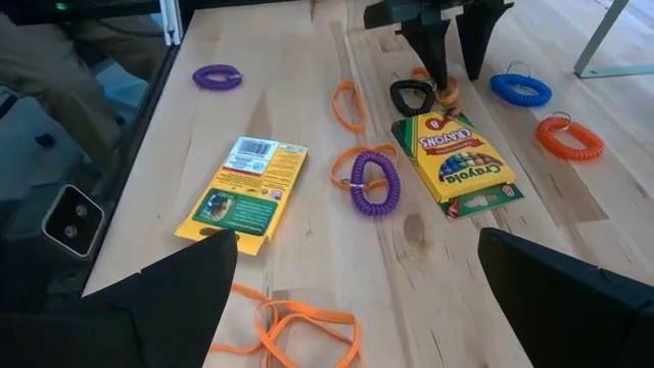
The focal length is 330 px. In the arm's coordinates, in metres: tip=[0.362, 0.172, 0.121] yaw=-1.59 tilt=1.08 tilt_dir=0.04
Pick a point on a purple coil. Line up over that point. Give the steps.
Purple coil: pixel (371, 209)
Spot straight below the gripper: (374, 346)
Gap right in the image ≈ 0.005 m
Gap up in the image ≈ 0.099 m
Image right, in the arm's axes = (cos(yaw), sin(yaw)) = (cos(-1.59), sin(-1.59)) = (-0.019, -1.000)
Image up, in the arm's axes = (-sin(yaw), cos(yaw)) = (1.000, -0.019)
Move = gap right × image right + gap up × image up = 0.005 × (-0.019, -1.000) + 0.099 × (1.000, -0.019) = (0.099, -0.007) m
New position = tip + move = (0.362, 0.172) + (0.099, -0.007) = (0.461, 0.165) m
Length of the move = √(0.099² + (-0.007)²) = 0.099 m
Lined up before moving (within 0.02 m)? 0.099 ≥ 0.02, so no
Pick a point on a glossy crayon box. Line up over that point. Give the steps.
Glossy crayon box: pixel (460, 164)
Spot straight below the gripper: (374, 346)
Gap right in the image ≈ 0.085 m
Gap up in the image ≈ 0.142 m
Image right, in the arm's axes = (cos(yaw), sin(yaw)) = (cos(-1.59), sin(-1.59)) = (-0.019, -1.000)
Image up, in the arm's axes = (-sin(yaw), cos(yaw)) = (1.000, -0.019)
Move = gap right × image right + gap up × image up = 0.085 × (-0.019, -1.000) + 0.142 × (1.000, -0.019) = (0.140, -0.088) m
New position = tip + move = (0.362, 0.172) + (0.140, -0.088) = (0.502, 0.084) m
Length of the move = √(0.140² + (-0.088)²) = 0.165 m
Lined up before moving (within 0.02 m)? 0.165 ≥ 0.02, so no
